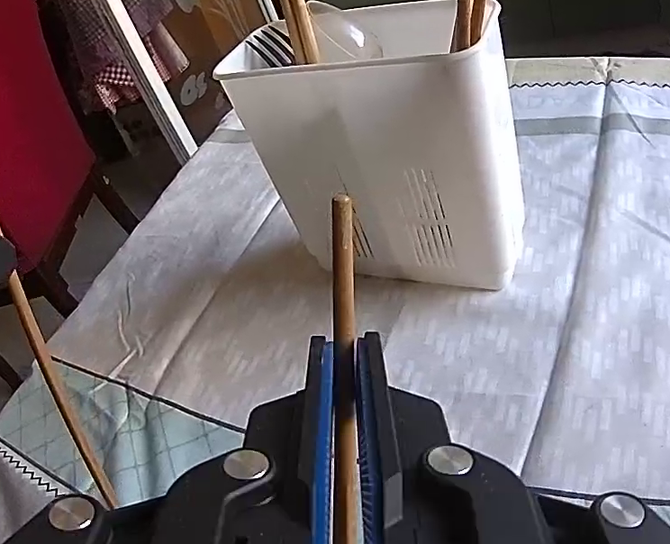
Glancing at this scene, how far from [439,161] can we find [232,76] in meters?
0.114

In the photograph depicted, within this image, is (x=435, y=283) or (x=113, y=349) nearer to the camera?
(x=435, y=283)

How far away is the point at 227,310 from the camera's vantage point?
0.391 meters

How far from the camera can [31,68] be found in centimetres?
106.6

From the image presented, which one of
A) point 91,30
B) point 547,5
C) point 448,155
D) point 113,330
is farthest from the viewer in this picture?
point 547,5

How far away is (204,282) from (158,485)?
167mm

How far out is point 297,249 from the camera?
41.0 cm

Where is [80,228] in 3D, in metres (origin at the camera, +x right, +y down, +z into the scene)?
(-0.994, -0.156, 2.009)

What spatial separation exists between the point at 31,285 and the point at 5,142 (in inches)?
13.01

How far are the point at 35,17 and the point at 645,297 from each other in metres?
1.323

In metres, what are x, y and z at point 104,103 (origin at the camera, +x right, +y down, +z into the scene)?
(-0.636, -0.455, 1.387)

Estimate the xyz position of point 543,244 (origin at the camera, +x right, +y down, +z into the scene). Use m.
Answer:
(0.133, -0.016, 0.338)

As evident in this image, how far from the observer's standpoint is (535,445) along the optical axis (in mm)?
255

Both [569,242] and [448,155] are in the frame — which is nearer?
[448,155]

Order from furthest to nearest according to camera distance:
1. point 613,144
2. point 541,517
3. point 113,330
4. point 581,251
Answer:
1. point 113,330
2. point 613,144
3. point 581,251
4. point 541,517

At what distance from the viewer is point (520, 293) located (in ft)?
1.048

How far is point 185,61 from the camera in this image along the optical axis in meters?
1.142

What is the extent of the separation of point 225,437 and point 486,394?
0.503ft

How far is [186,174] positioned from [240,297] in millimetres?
208

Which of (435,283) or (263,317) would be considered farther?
(263,317)

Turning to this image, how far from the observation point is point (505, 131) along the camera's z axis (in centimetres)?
26.4

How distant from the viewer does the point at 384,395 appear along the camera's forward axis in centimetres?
10.1

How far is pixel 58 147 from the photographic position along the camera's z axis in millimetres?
1210
